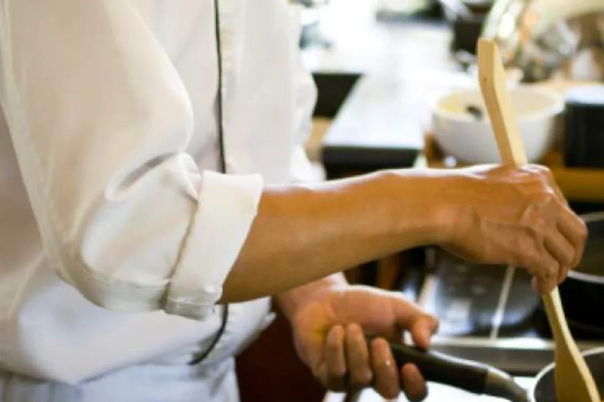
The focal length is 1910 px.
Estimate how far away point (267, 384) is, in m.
2.10
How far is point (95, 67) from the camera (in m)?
1.18
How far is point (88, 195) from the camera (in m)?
1.17
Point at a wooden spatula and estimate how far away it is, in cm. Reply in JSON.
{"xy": [566, 352], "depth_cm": 139.2}
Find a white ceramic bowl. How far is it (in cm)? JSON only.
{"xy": [480, 132], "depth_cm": 192.9}
